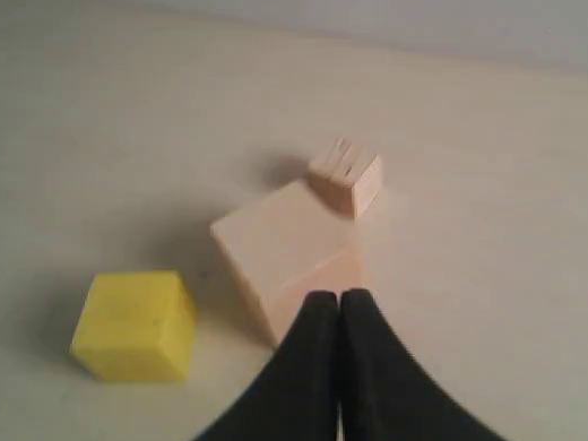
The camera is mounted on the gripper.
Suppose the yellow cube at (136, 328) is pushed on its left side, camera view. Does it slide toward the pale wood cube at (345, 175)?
yes
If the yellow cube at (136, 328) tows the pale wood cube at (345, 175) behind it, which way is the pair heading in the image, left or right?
left
